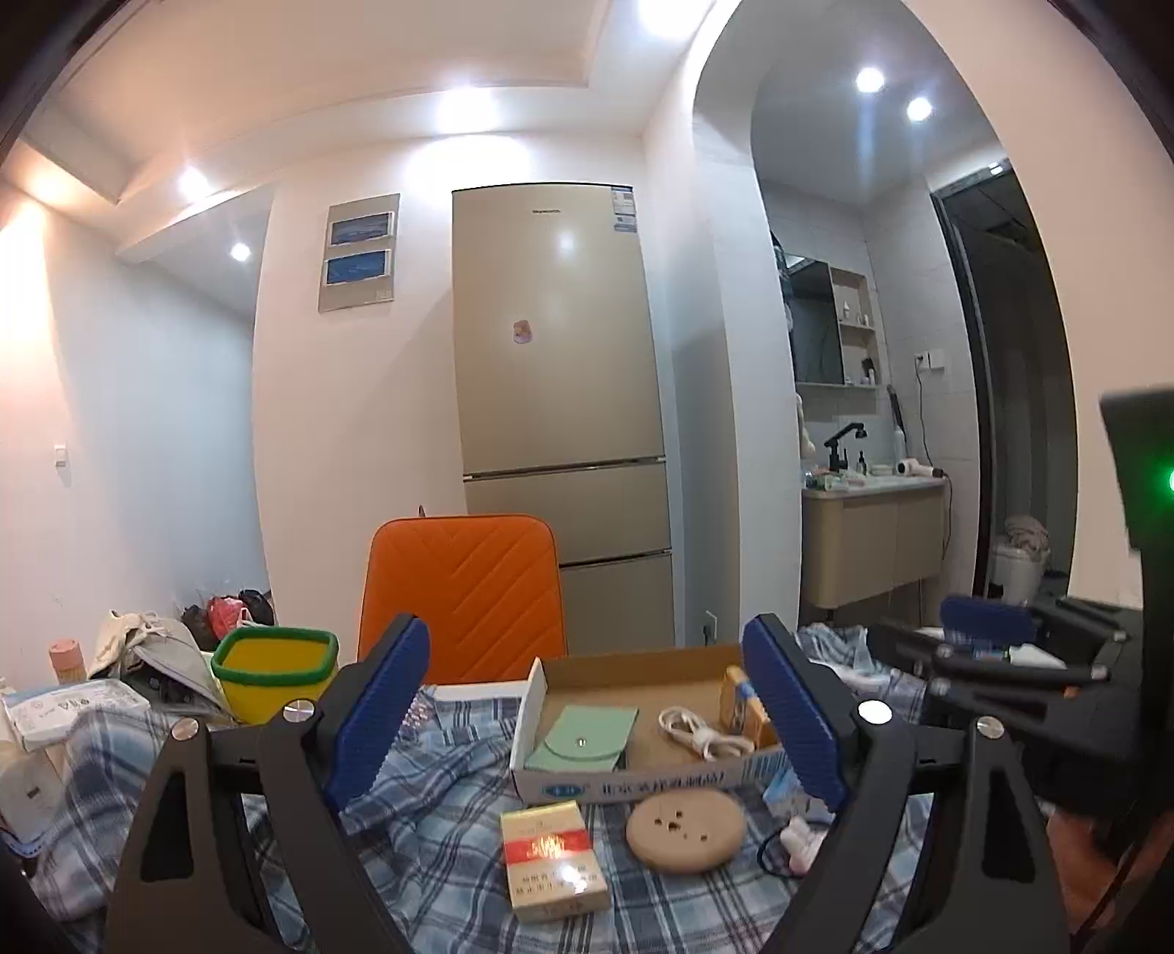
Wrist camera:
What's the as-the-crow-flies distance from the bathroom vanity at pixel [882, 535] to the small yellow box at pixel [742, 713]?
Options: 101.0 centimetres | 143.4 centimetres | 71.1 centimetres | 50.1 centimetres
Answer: 143.4 centimetres
